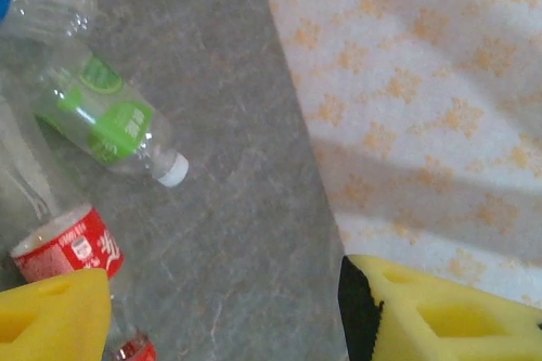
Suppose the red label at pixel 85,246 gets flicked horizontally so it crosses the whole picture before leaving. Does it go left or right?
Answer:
right
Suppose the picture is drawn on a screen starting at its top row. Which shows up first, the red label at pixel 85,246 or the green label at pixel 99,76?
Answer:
the green label
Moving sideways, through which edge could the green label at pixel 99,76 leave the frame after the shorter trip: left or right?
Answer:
left
